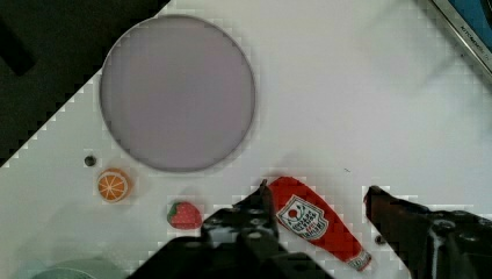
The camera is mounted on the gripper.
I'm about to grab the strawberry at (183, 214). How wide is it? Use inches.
2.1

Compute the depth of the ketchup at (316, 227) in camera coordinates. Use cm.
56.5

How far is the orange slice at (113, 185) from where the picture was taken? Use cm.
57.0

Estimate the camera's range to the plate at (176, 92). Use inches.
21.2

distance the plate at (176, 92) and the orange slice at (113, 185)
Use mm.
182

